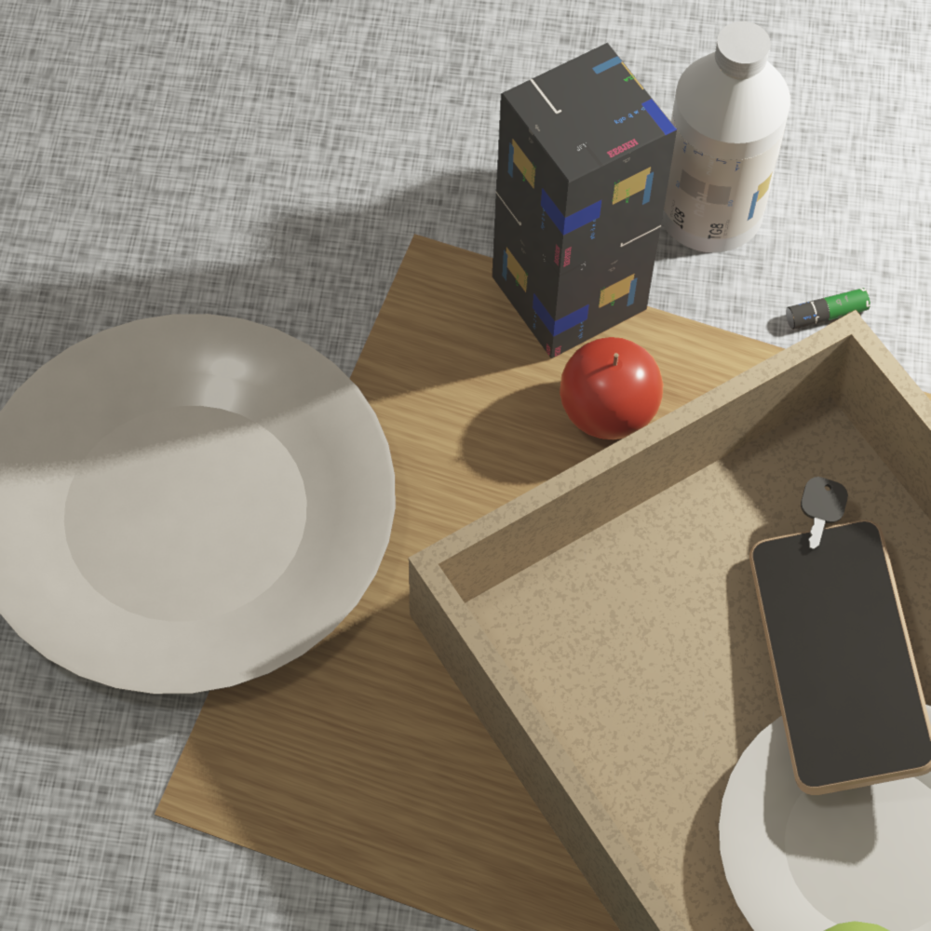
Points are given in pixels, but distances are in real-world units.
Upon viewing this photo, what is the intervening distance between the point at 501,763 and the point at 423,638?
3.40 inches

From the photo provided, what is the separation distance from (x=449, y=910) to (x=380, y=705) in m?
0.12

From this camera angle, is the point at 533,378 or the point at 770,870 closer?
the point at 770,870

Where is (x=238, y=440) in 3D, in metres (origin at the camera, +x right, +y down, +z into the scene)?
(-0.134, -0.015, 1.273)

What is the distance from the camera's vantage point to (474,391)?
1.30 meters

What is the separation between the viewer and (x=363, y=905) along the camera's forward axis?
1.15 meters

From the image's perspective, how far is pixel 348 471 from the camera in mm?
1253

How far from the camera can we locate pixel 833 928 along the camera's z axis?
1072mm

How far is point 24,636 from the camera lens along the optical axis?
1191 mm

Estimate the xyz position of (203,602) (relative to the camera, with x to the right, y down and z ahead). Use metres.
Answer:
(-0.149, 0.078, 1.224)

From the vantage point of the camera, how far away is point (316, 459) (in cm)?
126.4

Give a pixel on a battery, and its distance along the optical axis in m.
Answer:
(828, 308), 1.313 m

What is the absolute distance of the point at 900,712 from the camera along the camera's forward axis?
1.16m

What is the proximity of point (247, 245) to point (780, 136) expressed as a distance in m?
0.34

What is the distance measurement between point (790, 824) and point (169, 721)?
345 mm

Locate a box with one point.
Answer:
(579, 197)

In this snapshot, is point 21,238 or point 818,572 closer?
point 818,572

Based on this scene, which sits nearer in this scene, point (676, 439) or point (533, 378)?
point (676, 439)

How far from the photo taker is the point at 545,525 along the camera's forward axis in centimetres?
120.1
